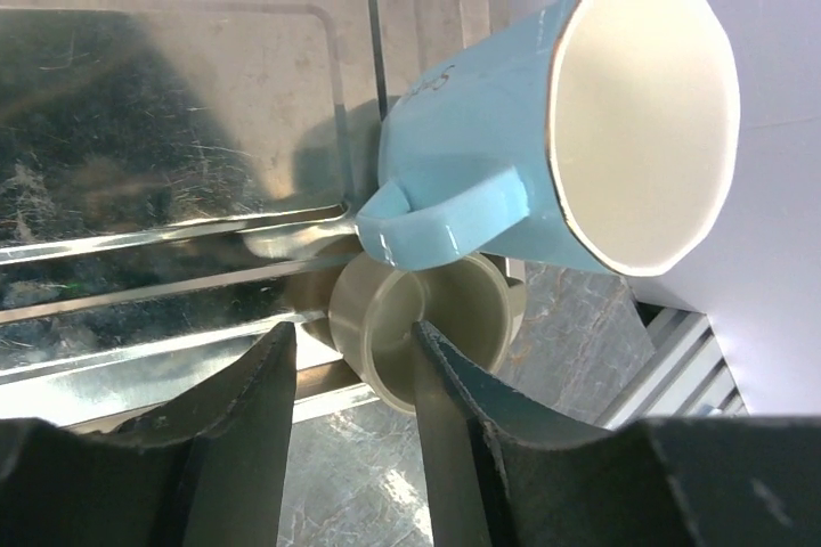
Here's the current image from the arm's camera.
Scanning this photo from top to bottom, which do you reach first, the small grey-olive cup at 448,308 or the light blue cup at 471,125?
=> the light blue cup
Suppose the small grey-olive cup at 448,308 and the light blue cup at 471,125 were aligned directly in front of the lens, one behind the other. Which would be hidden, the light blue cup at 471,125 or the small grey-olive cup at 448,308?
=> the small grey-olive cup
Suppose the lens is sharp at the distance of the small grey-olive cup at 448,308. Is the light blue cup at 471,125 blurry from being behind the focus or in front of the focus?
=> in front of the focus
